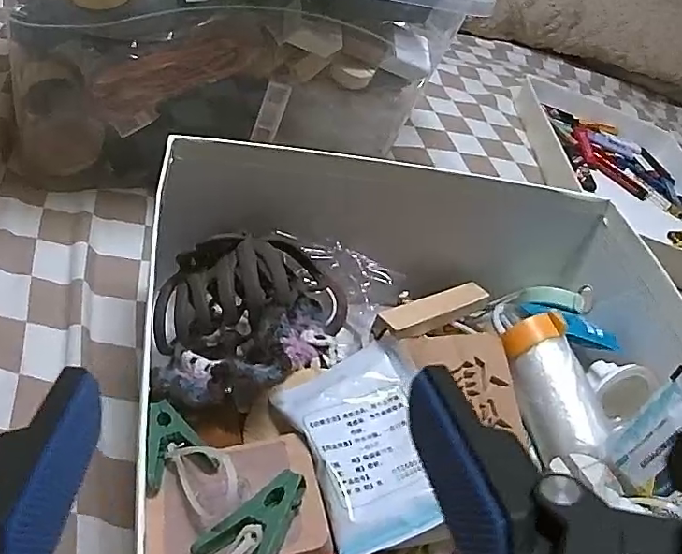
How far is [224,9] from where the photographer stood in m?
0.333

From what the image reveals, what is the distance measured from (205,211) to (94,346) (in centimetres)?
10.2

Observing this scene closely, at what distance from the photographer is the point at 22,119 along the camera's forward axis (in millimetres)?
353

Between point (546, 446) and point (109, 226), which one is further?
point (109, 226)

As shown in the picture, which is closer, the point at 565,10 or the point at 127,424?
the point at 127,424

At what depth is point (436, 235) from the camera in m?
0.361

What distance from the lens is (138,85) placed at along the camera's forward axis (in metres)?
0.353

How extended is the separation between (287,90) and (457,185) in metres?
0.155

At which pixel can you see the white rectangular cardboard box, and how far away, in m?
[349, 171], 0.316 m

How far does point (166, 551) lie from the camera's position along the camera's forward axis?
0.656 ft

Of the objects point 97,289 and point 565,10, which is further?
point 565,10

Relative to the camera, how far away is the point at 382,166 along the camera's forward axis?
318mm

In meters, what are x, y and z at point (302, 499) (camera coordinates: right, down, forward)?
(-0.013, 0.088, 0.216)

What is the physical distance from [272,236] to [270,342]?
0.237 feet

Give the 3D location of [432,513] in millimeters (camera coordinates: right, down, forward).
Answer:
(38, 93, 213)

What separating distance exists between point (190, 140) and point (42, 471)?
0.765 feet

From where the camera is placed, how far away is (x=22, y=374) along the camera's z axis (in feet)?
0.905

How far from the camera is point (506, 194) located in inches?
13.83
